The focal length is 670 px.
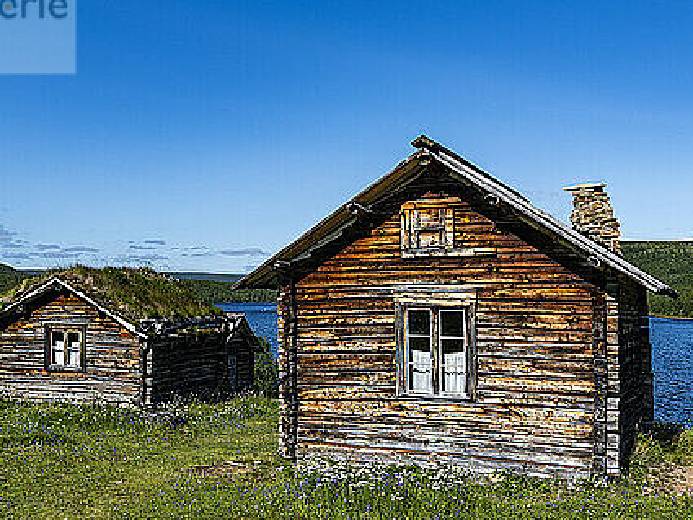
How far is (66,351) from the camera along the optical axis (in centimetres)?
2546

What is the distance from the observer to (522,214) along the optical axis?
13.5m

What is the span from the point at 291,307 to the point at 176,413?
373 inches

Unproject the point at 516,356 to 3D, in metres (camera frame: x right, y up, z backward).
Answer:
(3.48, -1.98, -13.91)

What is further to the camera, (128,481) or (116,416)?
(116,416)

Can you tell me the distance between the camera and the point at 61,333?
2549cm

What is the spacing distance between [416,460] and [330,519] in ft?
10.5

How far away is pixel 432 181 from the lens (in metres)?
14.6

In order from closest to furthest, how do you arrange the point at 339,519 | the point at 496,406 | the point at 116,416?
the point at 339,519 → the point at 496,406 → the point at 116,416

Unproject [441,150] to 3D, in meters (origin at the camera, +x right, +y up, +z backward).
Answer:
(1.94, 2.24, -13.99)

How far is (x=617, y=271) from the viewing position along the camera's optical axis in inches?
511

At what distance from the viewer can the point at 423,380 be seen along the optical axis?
48.1 feet

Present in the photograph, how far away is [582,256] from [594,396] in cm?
276

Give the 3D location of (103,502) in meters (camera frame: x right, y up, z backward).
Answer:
(-4.86, -4.86, -13.13)

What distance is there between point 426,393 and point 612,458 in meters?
3.82

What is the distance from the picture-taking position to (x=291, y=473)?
15.0 metres

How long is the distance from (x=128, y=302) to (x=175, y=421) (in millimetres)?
5534

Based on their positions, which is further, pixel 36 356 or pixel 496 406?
pixel 36 356

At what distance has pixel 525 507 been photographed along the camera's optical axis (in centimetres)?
1218

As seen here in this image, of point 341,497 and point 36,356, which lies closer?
point 341,497

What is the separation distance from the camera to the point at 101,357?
24.8m

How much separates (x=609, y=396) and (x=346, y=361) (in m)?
5.47

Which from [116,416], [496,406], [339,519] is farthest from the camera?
[116,416]
